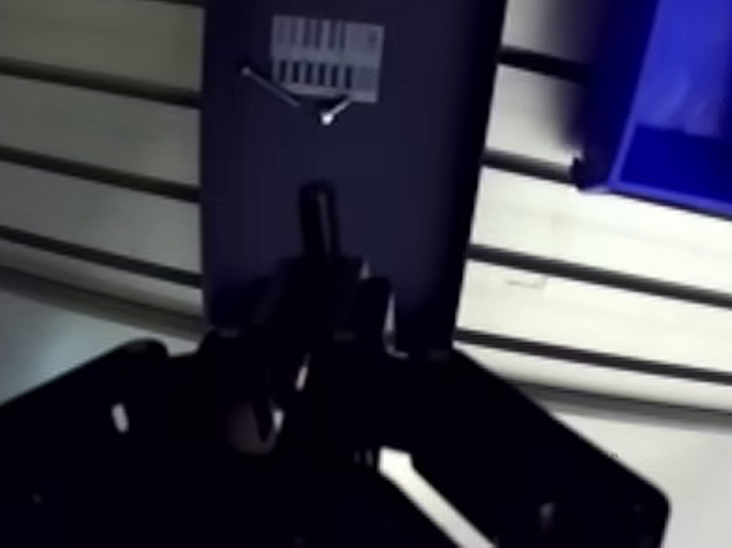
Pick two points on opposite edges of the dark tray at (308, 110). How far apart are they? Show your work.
Real span ≈ 12.8 cm
Edge pixels: (203, 102), (486, 126)
Span in pixels = √((486 − 203)² + (126 − 102)²) = 284 px
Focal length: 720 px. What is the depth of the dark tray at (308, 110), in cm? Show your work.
Depth = focal length × real span / span in pixels = 720 × 12.8 / 284 = 32.5 cm
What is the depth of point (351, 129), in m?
0.328
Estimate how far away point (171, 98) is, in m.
0.333
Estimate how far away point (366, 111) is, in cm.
32.5
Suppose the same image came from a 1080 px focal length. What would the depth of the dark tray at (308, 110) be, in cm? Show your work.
Depth = focal length × real span / span in pixels = 1080 × 12.8 / 284 = 48.7 cm
